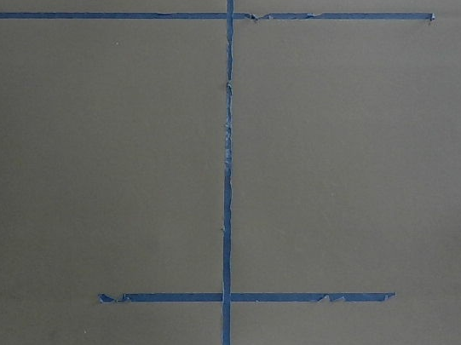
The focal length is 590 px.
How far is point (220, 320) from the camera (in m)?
0.748
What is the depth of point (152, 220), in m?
0.789
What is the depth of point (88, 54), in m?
0.872
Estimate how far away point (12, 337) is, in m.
0.737
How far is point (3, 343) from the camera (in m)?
0.733
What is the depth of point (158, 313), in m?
0.747
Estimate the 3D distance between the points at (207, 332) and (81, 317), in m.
0.160
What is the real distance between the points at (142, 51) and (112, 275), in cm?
31.9
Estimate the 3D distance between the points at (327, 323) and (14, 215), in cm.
43.3
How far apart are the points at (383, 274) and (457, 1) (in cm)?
42.7
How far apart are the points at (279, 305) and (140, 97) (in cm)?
34.2
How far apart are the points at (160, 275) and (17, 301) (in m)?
0.184
